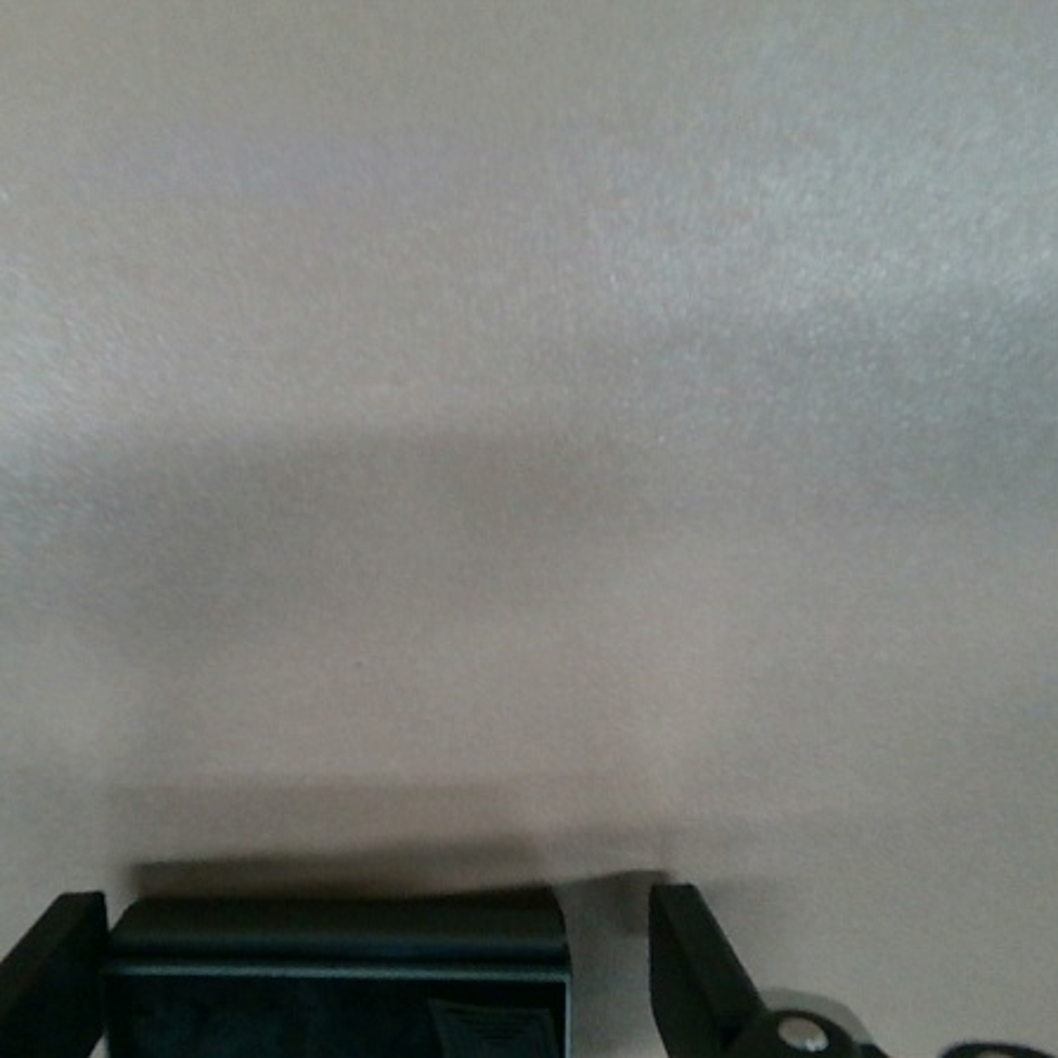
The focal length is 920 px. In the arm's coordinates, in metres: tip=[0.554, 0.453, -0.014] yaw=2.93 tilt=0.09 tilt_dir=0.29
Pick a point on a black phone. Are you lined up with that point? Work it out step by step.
Black phone: pixel (344, 1030)
Spot straight below the gripper: (381, 905)
Offset right in the picture ≈ -0.001 m
Offset up in the picture ≈ -0.003 m
Picture right, in the arm's axes = (cos(yaw), sin(yaw)) = (cos(2.93), sin(2.93)) = (-0.978, 0.210)
Picture up, in the arm's axes = (-sin(yaw), cos(yaw)) = (-0.210, -0.978)
Move = offset right · picture right + offset up · picture up = -0.001 · (-0.978, 0.210) + (-0.003) · (-0.210, -0.978) = (0.002, 0.003) m
New position = tip + move = (0.554, 0.453) + (0.002, 0.003) = (0.556, 0.456) m
Length of the move = √(0.002² + 0.003²) = 0.004 m
Lined up (within 0.02 m)? 0.004 < 0.02, so yes
